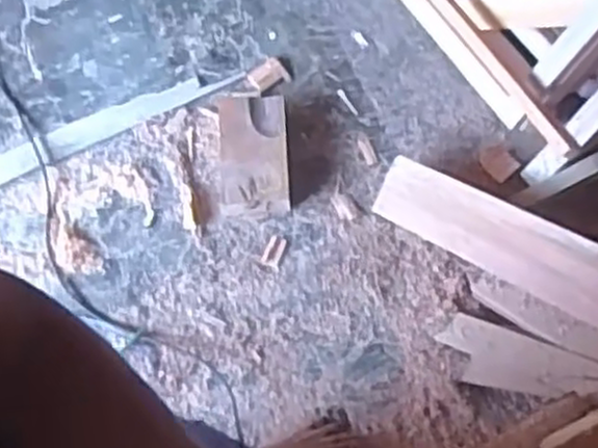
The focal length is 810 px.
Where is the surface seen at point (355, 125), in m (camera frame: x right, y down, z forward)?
(0.105, -0.184, 1.505)

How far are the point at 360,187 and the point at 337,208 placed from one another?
0.058 metres

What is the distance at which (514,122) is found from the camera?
1462mm

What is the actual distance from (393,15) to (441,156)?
32.4 cm

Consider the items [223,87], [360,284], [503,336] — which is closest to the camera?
[503,336]

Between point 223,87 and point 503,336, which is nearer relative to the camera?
point 503,336

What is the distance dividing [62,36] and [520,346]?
1045mm

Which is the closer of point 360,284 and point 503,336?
point 503,336

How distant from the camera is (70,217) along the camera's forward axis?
146.3 centimetres

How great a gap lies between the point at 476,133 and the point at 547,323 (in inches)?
16.18

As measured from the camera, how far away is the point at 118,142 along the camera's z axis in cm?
150.2

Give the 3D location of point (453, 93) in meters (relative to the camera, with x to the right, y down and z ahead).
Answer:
(0.293, -0.248, 1.525)

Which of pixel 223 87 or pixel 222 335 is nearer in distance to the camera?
pixel 222 335

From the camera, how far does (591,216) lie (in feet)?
4.471

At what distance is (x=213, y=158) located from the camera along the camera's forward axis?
4.902ft

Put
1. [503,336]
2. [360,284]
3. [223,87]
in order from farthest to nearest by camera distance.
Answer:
[223,87] → [360,284] → [503,336]

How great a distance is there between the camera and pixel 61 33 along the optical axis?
1.595 metres

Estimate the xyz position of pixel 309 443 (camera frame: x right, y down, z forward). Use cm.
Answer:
(1.7, 35.3, 129.1)

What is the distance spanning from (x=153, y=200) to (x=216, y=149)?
0.150 m

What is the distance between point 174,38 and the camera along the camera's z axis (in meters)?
1.585

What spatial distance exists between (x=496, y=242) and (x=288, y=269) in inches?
14.16

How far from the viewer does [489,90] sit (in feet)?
4.898

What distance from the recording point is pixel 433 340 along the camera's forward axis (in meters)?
1.342
